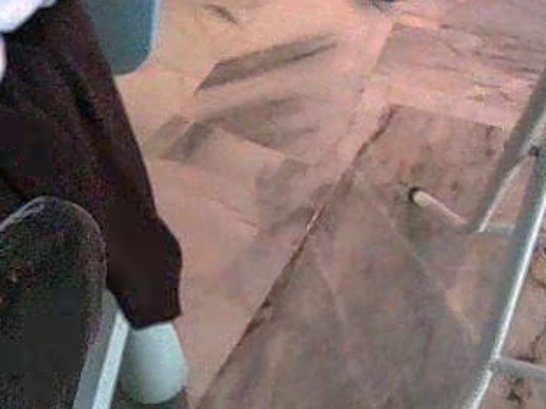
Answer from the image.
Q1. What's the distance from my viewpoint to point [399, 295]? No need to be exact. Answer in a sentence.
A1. In camera coordinates, point [399, 295] has a depth of 102 centimetres.

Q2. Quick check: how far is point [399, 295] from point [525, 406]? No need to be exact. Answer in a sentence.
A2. The direct distance between point [399, 295] and point [525, 406] works out to 22 centimetres.

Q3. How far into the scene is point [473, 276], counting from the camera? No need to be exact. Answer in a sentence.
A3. Point [473, 276] sits 105 centimetres from the camera.

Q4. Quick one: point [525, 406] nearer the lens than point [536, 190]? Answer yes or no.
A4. No

